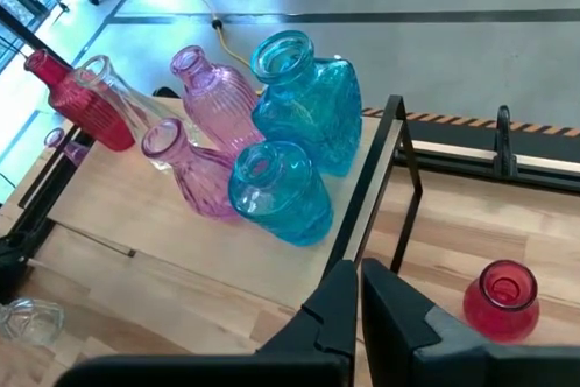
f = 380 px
(1) Which is farther from the robot gripper's fingertips: the blue vase at (309, 105), or the pink vase at (218, 92)?
Solution: the pink vase
(2) hey, quick one: if someone slid the red vase at (76, 103) over to the blue vase at (309, 105), would it be getting closer to the camera or farther from it?
Solution: closer
(3) For the gripper to move toward the red vase at (76, 103), is the correct image-space direction up or down?
Solution: up
(4) Which lateral direction in the image, right or left, should the red vase at (76, 103) be shifted to align with the gripper?
Solution: right
